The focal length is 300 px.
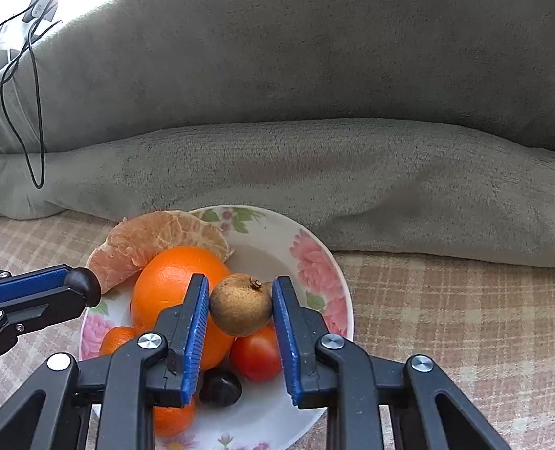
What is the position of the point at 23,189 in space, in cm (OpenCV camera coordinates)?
(-35.2, -4.6, 30.9)

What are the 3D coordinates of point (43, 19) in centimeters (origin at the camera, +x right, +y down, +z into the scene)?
(-31.7, -28.9, 24.7)

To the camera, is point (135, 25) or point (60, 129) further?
point (60, 129)

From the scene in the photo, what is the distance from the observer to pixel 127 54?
18.2 centimetres

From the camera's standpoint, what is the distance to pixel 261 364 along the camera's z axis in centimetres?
15.0

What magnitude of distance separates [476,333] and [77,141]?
40.8 centimetres

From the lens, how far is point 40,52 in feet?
0.610

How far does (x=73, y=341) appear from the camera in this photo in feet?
0.668

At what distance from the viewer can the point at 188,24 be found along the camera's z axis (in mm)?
158

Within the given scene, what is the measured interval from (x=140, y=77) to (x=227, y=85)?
7.5 centimetres

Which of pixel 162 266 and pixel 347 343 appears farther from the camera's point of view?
pixel 162 266

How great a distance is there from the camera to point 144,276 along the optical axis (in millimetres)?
156

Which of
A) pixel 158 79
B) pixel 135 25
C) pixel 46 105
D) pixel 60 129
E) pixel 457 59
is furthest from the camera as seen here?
pixel 60 129

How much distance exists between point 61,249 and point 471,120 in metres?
0.400

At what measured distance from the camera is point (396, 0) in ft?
0.393

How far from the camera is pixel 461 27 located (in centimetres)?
11.8

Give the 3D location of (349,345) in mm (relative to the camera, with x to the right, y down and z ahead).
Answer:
(22, 36, 83)

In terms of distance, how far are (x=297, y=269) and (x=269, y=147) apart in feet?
0.272

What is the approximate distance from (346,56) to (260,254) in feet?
0.461

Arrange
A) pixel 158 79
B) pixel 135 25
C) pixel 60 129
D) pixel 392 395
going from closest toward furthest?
1. pixel 392 395
2. pixel 135 25
3. pixel 158 79
4. pixel 60 129

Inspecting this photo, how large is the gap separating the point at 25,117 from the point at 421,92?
41.4 cm

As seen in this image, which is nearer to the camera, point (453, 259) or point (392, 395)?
point (392, 395)

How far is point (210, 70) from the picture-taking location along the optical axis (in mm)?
185
